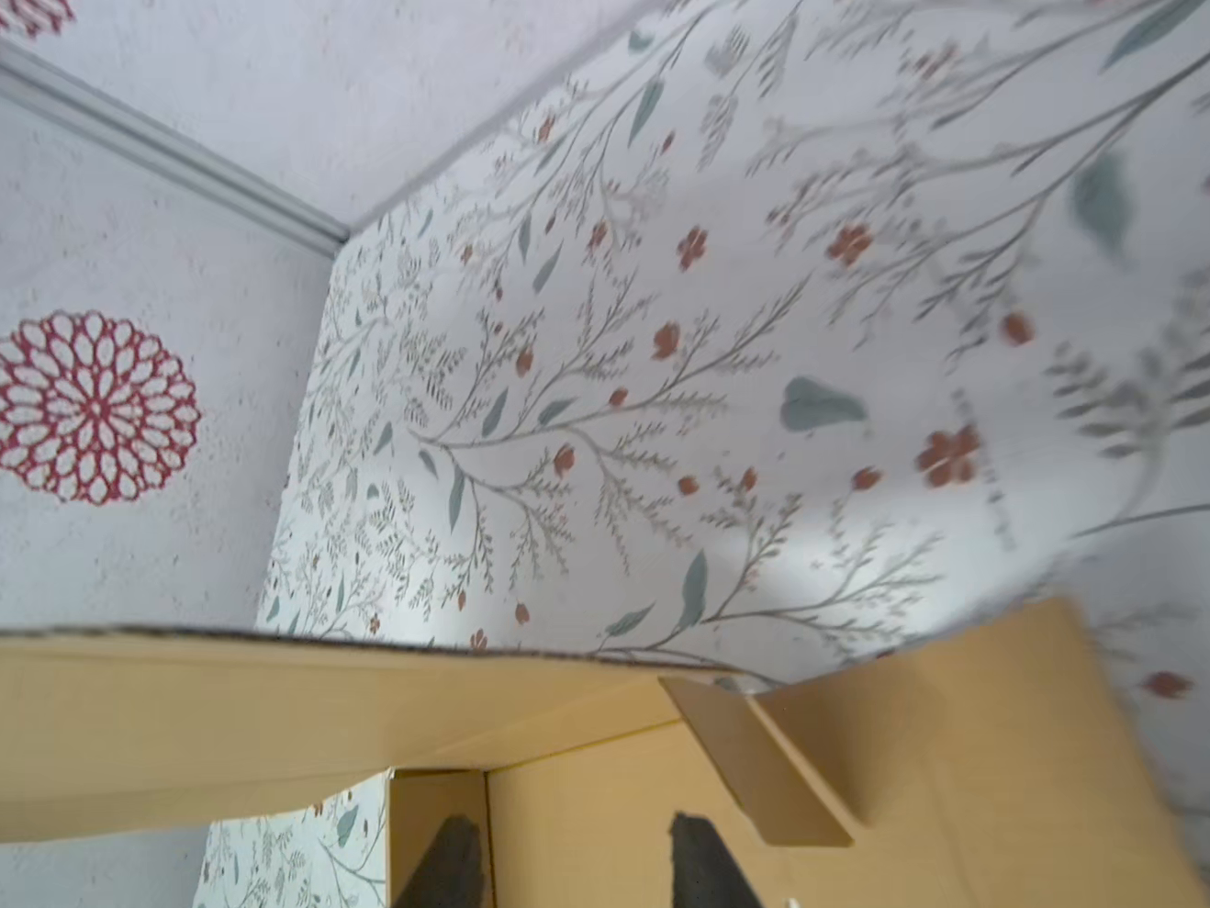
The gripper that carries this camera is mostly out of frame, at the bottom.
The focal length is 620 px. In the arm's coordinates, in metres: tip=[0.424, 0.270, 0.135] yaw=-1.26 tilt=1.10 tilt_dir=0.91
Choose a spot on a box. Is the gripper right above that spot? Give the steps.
Box: at (928, 793)
Where the gripper would land: (900, 814)
Offset right in the picture ≈ 0.009 m
Offset up in the picture ≈ 0.005 m
Picture right, in the arm's axes = (cos(yaw), sin(yaw)) = (cos(-1.26), sin(-1.26)) = (0.306, -0.952)
Picture up, in the arm's axes = (-sin(yaw), cos(yaw)) = (0.952, 0.306)
Move = offset right × picture right + offset up × picture up = 0.009 × (0.306, -0.952) + 0.005 × (0.952, 0.306) = (0.008, -0.007) m
New position = tip + move = (0.424, 0.270) + (0.008, -0.007) = (0.432, 0.263) m
Distance to move = √(0.008² + (-0.007)²) = 0.011 m
Lined up (within 0.02 m)? 0.011 < 0.02, so yes
